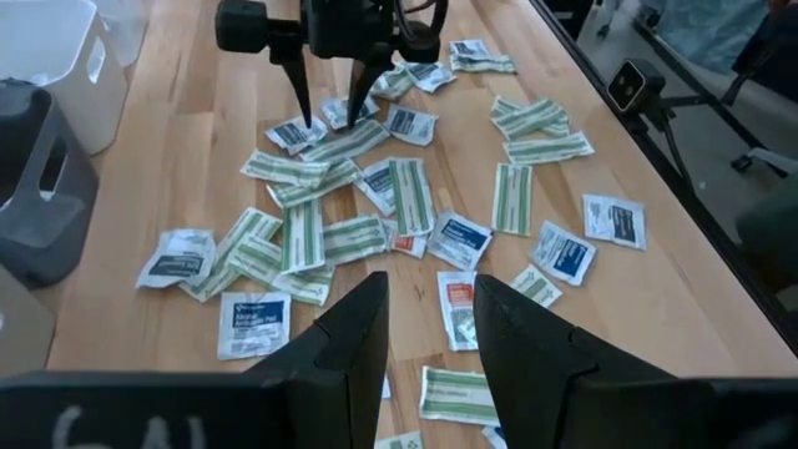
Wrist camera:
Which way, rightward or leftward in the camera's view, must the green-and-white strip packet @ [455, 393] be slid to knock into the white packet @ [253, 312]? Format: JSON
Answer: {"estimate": "leftward"}
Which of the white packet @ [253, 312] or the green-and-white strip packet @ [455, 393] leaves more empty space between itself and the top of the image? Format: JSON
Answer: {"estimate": "the green-and-white strip packet"}
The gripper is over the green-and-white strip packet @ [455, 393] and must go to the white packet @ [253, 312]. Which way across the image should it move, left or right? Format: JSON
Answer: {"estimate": "left"}
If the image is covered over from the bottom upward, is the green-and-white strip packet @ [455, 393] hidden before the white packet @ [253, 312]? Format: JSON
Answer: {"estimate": "yes"}
